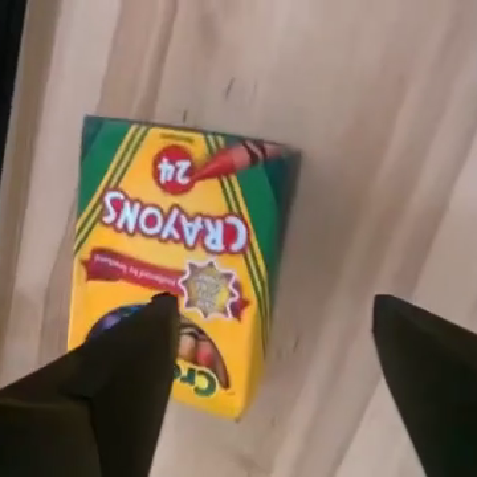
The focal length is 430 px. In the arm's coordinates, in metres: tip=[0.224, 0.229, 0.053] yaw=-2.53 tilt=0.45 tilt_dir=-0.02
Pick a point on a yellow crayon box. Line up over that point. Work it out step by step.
Yellow crayon box: at (186, 192)
Going straight down, the gripper lands at: (322, 279)
Gap right in the image ≈ -0.039 m
Gap up in the image ≈ 0.033 m
Image right, in the arm's axes = (cos(yaw), sin(yaw)) = (cos(-2.53), sin(-2.53)) = (-0.819, -0.574)
Image up, in the arm's axes = (-sin(yaw), cos(yaw)) = (0.574, -0.819)
Move = gap right · image right + gap up · image up = -0.039 · (-0.819, -0.574) + 0.033 · (0.574, -0.819) = (0.051, -0.005) m
Goal = tip + move = (0.224, 0.229) + (0.051, -0.005) = (0.275, 0.224) m
Distance to move = √(0.051² + (-0.005)²) = 0.051 m
Lined up to begin with (within 0.02 m)? 0.051 ≥ 0.02, so no
